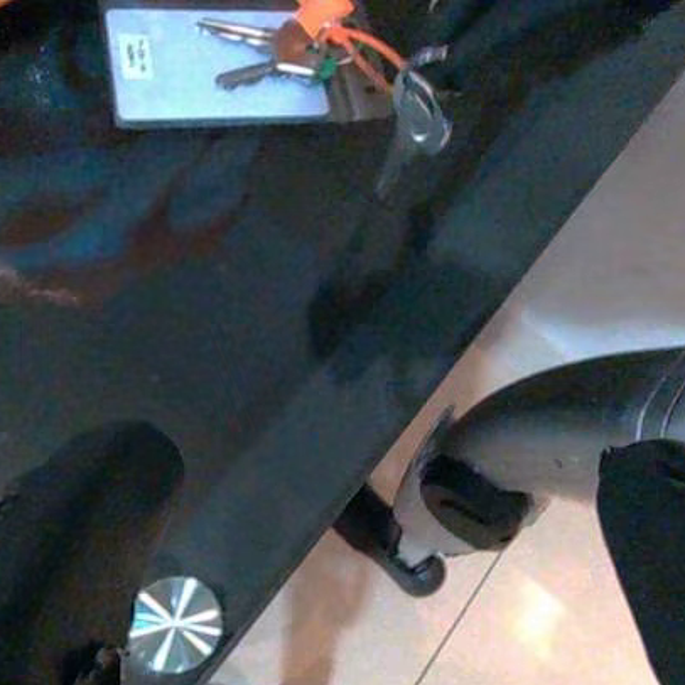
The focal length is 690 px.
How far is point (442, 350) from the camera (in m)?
0.263
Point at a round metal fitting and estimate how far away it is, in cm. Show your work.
Position in the image: (174, 636)
Opposite edges: (175, 577), (175, 674)
Size in the image = 674 - 577 = 97 px
Physical size: about 3.0 cm
Distance from the camera = focal length * physical size / size in the image = 690 * 3.0 / 97 = 21.3 cm
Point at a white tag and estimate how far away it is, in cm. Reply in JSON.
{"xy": [137, 63], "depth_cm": 25.9}
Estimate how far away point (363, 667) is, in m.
0.765
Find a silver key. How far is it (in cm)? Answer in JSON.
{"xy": [294, 51], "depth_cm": 27.1}
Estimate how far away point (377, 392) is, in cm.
25.5
